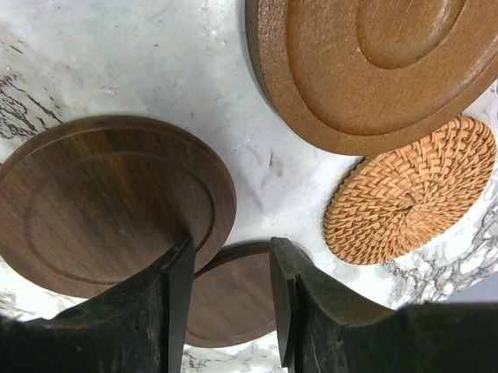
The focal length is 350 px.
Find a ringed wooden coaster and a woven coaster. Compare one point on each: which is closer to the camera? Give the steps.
Ringed wooden coaster: pixel (97, 197), depth ≈ 12.2 cm
Woven coaster: pixel (405, 195), depth ≈ 17.7 cm
Depths: 12.2 < 17.7
Closer: ringed wooden coaster
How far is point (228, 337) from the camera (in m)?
0.218
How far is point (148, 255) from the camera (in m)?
0.148
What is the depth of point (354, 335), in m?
0.047
